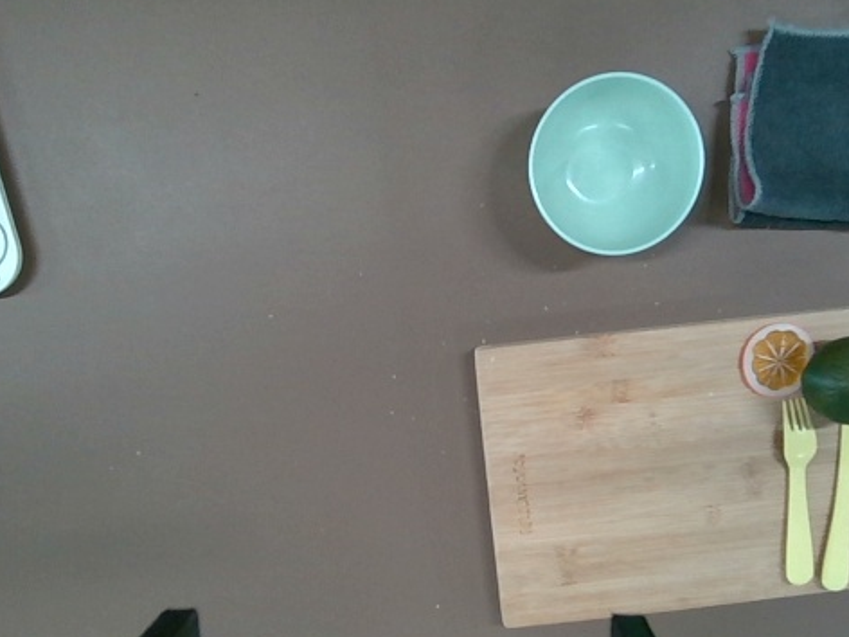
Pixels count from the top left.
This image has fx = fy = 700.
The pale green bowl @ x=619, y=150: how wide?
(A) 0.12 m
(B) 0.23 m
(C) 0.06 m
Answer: (A)
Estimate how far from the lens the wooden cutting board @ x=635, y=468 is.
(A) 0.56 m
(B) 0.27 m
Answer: (A)
